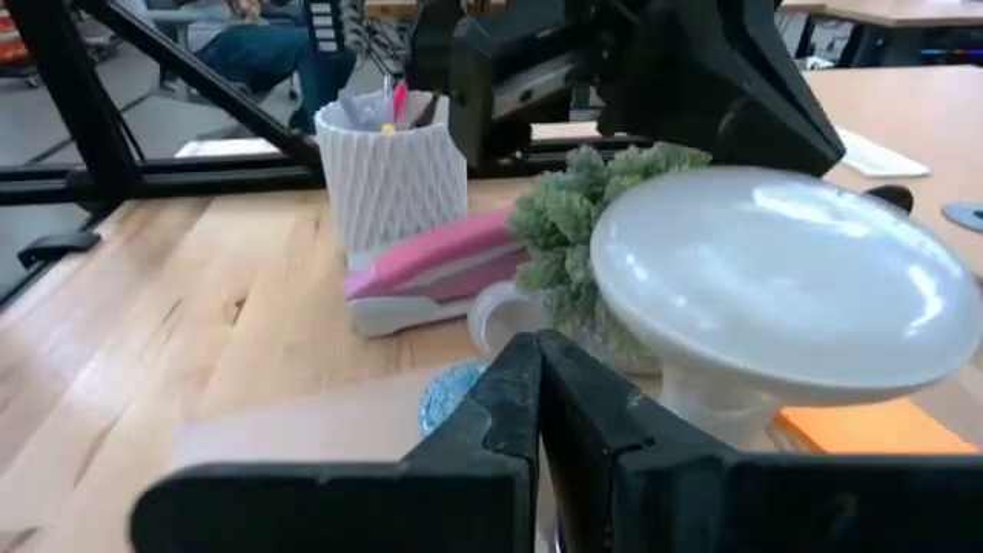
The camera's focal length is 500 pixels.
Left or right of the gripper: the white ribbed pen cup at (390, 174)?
Left.
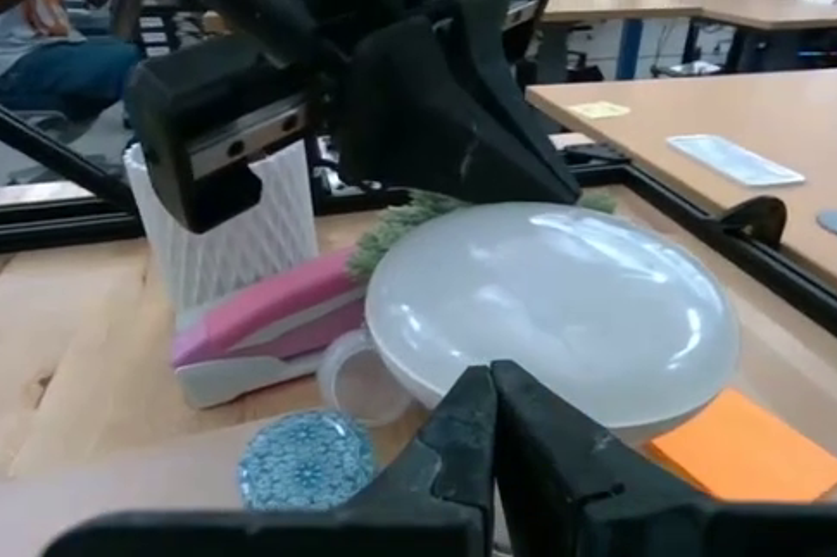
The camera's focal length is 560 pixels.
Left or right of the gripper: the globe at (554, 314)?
Right.
